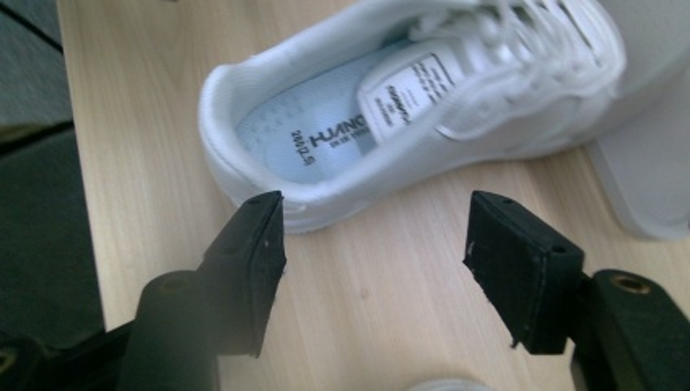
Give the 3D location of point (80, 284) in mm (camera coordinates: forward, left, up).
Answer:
(299, 225, -76)

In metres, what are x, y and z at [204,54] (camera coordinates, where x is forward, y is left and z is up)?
(0.243, 0.097, 0.097)

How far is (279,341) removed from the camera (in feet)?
0.68

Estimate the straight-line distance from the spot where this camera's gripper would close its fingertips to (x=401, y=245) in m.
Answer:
0.11

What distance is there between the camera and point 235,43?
0.806 feet

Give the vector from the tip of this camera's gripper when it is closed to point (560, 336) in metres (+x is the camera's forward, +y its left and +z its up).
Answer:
(-0.041, -0.035, -0.022)

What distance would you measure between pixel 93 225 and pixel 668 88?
0.38 m

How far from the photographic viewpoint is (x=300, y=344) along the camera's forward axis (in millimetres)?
208

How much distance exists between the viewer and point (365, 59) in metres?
0.20

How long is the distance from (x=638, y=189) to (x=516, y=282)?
210 mm

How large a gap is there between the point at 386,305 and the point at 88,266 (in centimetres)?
26.0

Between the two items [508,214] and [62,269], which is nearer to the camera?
[508,214]

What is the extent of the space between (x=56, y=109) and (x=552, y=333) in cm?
101.9

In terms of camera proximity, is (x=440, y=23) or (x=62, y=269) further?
(x=62, y=269)

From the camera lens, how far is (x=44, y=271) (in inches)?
11.73

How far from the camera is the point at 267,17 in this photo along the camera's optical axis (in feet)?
0.82

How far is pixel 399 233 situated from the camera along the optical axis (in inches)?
8.74

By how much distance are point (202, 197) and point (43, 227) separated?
0.625 feet

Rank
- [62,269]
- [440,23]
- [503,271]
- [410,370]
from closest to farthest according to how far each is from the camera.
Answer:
[503,271], [440,23], [410,370], [62,269]

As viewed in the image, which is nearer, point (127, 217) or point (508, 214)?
point (508, 214)

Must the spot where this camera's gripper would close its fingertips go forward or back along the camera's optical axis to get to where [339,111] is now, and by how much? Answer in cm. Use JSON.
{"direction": "forward", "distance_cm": 8.8}

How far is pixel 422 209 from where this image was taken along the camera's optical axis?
0.740ft

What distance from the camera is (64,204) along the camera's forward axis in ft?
1.01

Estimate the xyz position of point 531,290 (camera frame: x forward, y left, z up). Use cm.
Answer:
(7.2, -3.8, -1.9)

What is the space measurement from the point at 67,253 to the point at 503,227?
0.35m

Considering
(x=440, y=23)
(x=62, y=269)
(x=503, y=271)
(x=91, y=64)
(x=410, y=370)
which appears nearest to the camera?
(x=503, y=271)

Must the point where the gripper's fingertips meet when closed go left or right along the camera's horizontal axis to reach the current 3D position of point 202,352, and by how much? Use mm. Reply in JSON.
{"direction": "left", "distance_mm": 30}
